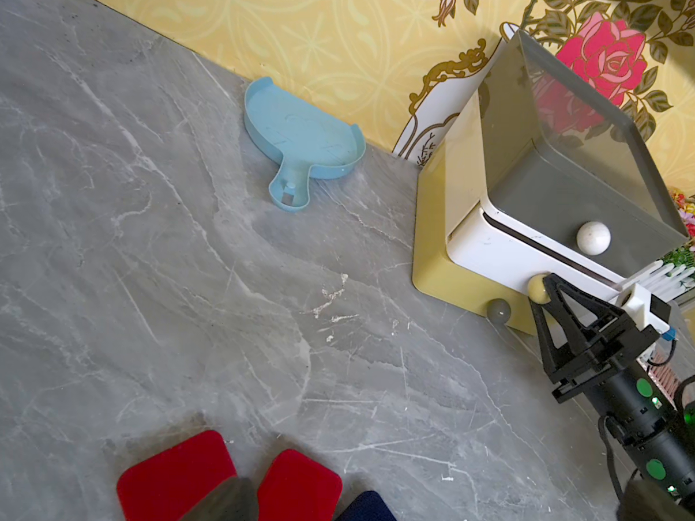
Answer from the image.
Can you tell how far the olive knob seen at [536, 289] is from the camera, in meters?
0.366 m

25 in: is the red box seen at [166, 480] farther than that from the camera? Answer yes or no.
no

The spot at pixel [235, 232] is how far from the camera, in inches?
15.7 in

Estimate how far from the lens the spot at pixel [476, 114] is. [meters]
0.429 m

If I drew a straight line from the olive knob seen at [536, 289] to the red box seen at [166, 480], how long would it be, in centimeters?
33.4 cm

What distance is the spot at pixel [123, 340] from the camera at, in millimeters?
318 mm

